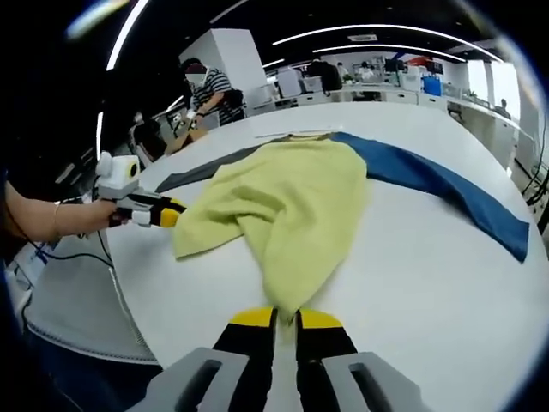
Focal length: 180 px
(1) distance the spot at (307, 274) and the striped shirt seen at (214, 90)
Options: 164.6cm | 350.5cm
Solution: 164.6cm
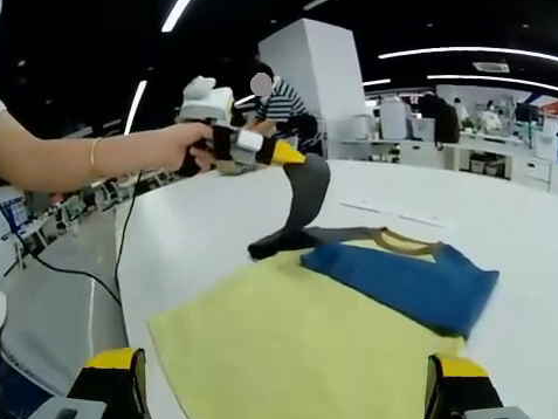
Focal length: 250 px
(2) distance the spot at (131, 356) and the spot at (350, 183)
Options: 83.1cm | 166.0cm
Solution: 83.1cm
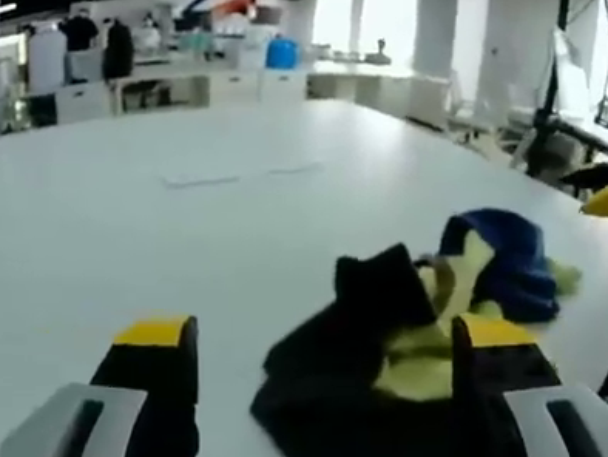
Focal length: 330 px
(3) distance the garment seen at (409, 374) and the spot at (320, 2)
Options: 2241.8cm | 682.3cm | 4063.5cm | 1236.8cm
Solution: 682.3cm
